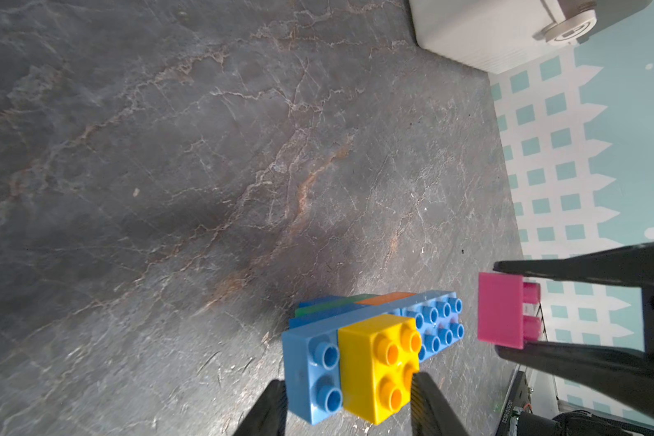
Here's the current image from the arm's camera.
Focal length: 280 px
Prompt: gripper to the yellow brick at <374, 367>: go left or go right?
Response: right

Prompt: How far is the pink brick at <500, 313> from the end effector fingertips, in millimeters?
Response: around 85 millimeters

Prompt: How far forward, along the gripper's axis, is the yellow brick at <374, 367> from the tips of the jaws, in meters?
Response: around 0.012 meters

